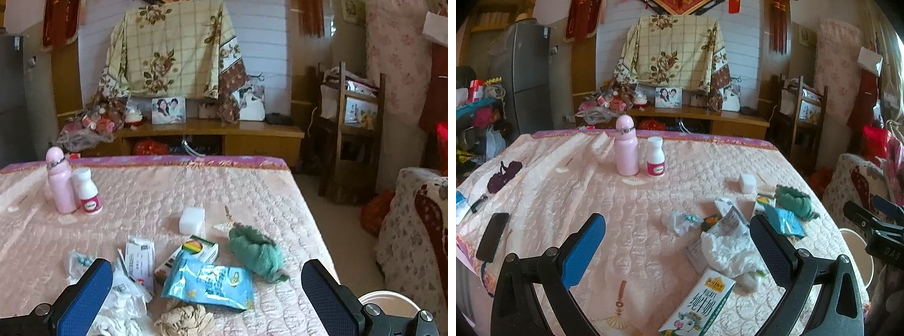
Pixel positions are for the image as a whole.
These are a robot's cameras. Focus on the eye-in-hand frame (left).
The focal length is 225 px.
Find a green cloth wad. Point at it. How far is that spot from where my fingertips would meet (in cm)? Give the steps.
Where the fingertips would meet: at (205, 259), depth: about 12.9 cm
Green cloth wad: at (254, 254), depth: about 32.1 cm
Forward = object depth - fingertip depth = 32.1 - 12.9 = 19.2 cm
Right of the fingertips: about 7.5 cm
Down from the fingertips: about 4.8 cm
Straight-line distance = sqrt(forward^2 + right^2 + down^2) = sqrt(19.2^2 + 7.5^2 + 4.8^2) = 21.2 cm
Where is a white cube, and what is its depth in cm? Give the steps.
Pixel: (191, 220)
Edge pixels: (179, 221), (204, 221)
Size in pixels = 204 - 179 = 25 px
Real size: about 4.9 cm
Distance from the camera = focal length * real size / size in pixels = 225 * 4.9 / 25 = 44.1 cm
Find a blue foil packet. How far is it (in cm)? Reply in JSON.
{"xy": [210, 283], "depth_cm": 27.5}
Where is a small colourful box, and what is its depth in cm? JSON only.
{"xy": [197, 249], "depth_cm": 35.2}
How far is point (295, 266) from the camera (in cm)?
33.9
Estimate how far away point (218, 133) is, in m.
1.444
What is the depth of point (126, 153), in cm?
156.8
